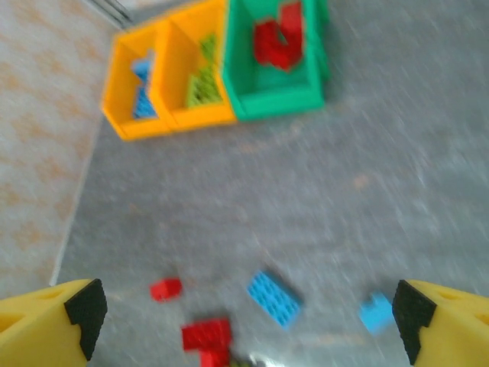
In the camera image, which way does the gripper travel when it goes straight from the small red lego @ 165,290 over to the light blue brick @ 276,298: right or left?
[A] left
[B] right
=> [B]
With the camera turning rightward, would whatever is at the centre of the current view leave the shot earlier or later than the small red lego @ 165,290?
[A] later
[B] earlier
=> [A]
